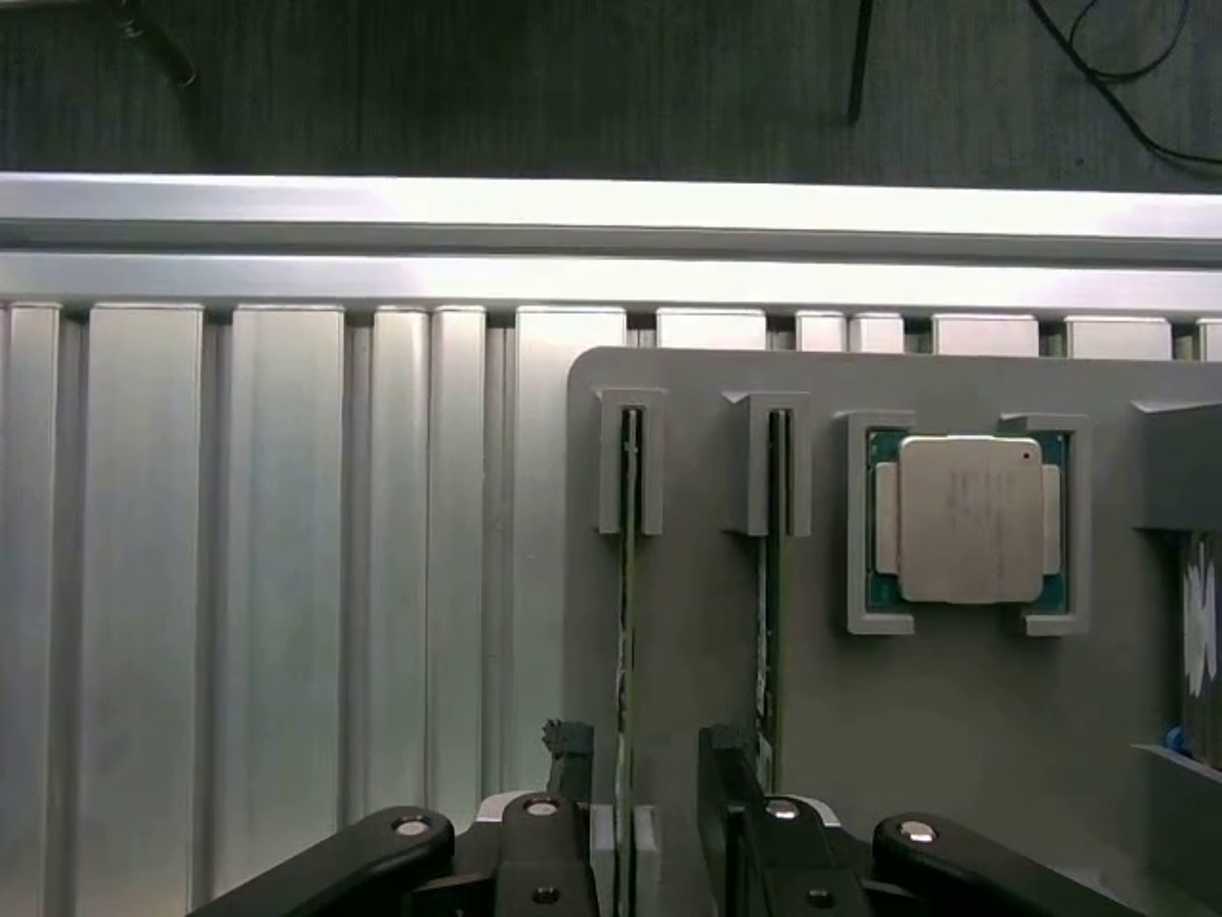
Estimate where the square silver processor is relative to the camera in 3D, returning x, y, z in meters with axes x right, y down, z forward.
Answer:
0.093, 0.005, 0.193
